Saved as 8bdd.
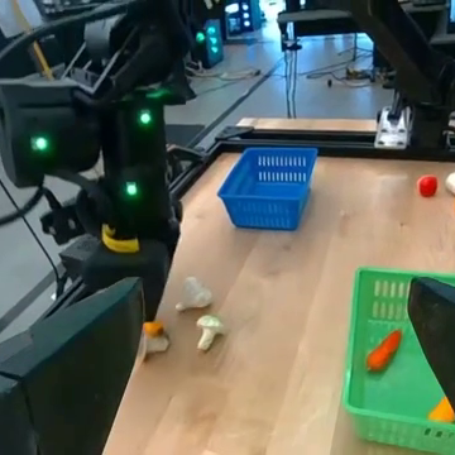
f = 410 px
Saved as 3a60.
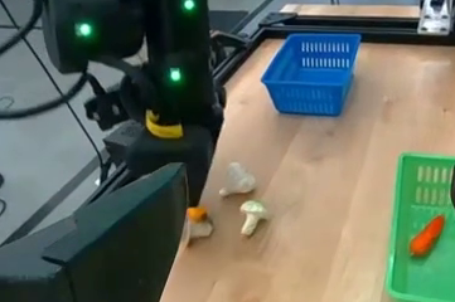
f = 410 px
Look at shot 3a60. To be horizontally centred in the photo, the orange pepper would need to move left.
